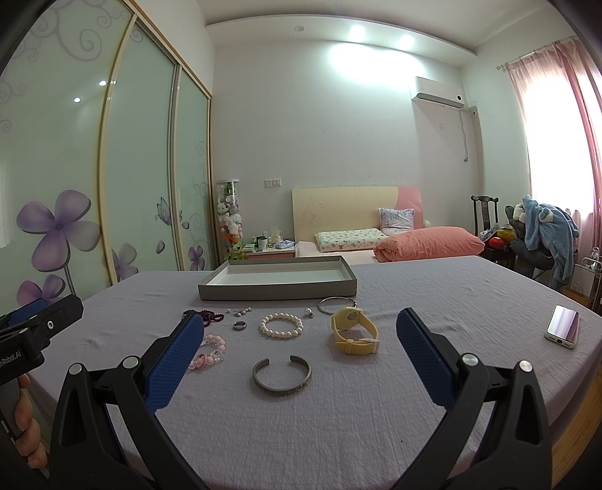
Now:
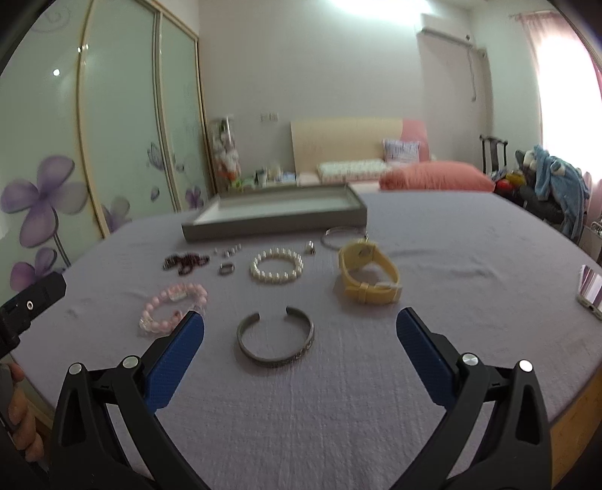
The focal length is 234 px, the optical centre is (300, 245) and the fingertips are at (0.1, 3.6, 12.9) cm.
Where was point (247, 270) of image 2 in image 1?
[257, 327]
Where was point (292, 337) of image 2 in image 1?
[295, 376]
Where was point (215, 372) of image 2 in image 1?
[234, 398]
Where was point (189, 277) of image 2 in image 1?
[207, 329]
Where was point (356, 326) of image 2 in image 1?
[343, 370]
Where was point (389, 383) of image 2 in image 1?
[367, 406]
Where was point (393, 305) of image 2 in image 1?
[373, 355]
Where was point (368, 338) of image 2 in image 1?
[352, 377]
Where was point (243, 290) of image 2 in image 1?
[255, 342]
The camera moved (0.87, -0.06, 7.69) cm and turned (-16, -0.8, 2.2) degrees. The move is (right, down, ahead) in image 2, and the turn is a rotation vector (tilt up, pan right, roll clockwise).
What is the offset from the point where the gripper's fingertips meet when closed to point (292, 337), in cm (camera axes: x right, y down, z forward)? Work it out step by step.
In image 1: (295, 376)
Lens distortion: too large to triangulate
Depth ≈ 19.2 cm
Right of the camera ≈ -0.7 cm
Down from the camera ≈ 8.0 cm
From the fingertips = (right, down, depth) − fingertips = (-0.7, 8.0, 19.2) − (0.1, 3.6, 12.9) = (-0.8, 4.4, 6.3) cm
Would closing now pinch that exact spot? no
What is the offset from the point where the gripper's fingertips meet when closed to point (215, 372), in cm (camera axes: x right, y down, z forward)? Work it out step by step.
In image 1: (234, 398)
Lens distortion: too large to triangulate
Depth ≈ 16.0 cm
Right of the camera ≈ -6.9 cm
Down from the camera ≈ 10.3 cm
From the fingertips = (right, down, depth) − fingertips = (-6.9, 10.3, 16.0) − (0.1, 3.6, 12.9) = (-7.0, 6.7, 3.1) cm
Would closing now pinch that exact spot? no
